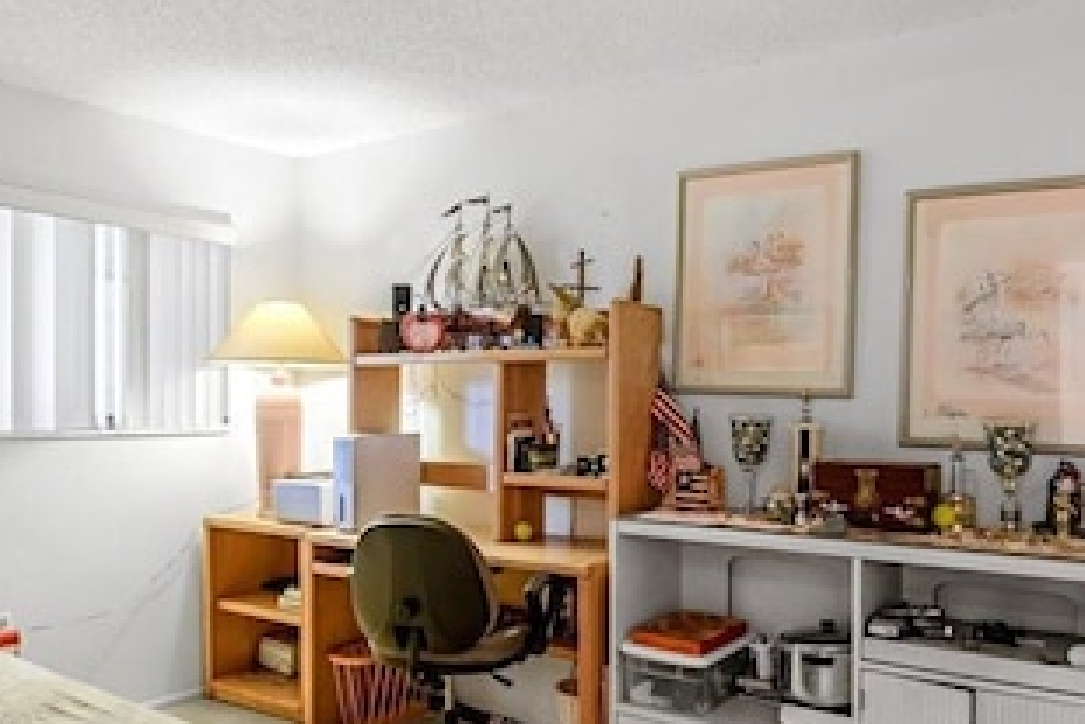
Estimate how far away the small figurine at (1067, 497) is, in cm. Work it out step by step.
Opposite edges: (1065, 459), (1064, 535)
Physical size ≈ 20.3 cm
Size in the image = sqrt((1065 - 1064)^2 + (535 - 459)^2) = 76 px
Focal length ≈ 970 px
Distance from the camera = focal length * physical size / size in the image = 970 * 20.3 / 76 = 259.1 cm
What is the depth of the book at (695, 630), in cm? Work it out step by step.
Opposite edges: (633, 625), (738, 639)
Physical size ≈ 33.0 cm
Size in the image = sqrt((738 - 633)^2 + (639 - 625)^2) = 106 px
Distance from the camera = focal length * physical size / size in the image = 970 * 33.0 / 106 = 302.0 cm
